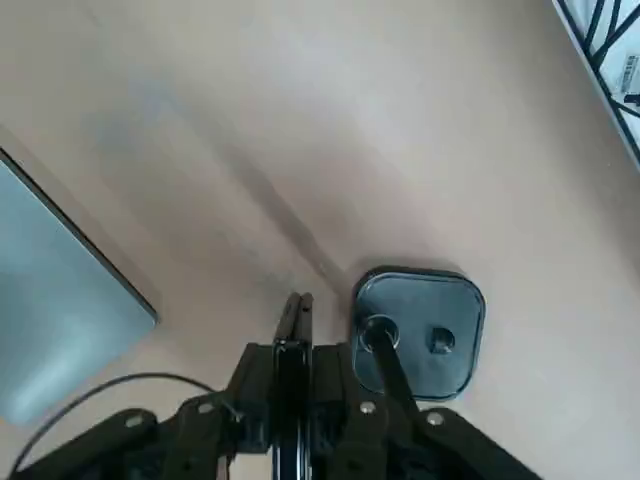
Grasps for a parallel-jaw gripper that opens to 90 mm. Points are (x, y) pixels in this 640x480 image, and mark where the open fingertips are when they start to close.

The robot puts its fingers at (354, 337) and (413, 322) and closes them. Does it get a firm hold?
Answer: No

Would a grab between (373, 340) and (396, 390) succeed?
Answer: Yes

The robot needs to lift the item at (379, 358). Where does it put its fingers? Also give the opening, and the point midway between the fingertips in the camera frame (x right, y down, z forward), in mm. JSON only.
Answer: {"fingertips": [[369, 369], [410, 357]], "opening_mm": 35, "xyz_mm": [55, 99, 320]}

